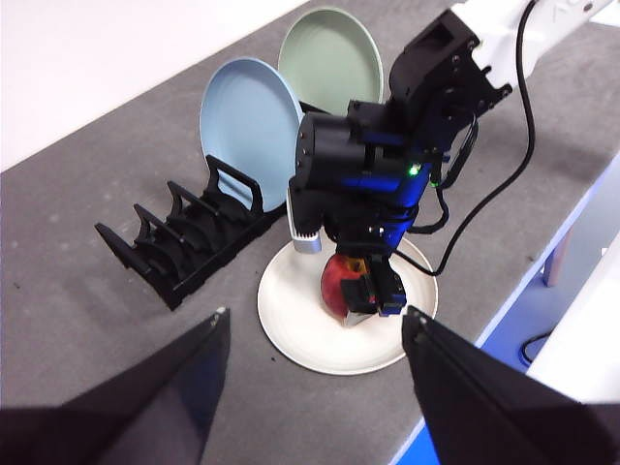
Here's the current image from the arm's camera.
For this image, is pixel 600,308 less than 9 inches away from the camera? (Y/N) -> N
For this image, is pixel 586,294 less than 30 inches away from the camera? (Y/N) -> Y
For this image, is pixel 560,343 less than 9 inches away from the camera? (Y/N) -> N
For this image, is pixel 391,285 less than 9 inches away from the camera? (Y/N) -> N
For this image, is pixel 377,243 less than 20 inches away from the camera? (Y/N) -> Y
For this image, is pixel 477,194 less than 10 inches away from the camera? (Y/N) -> N
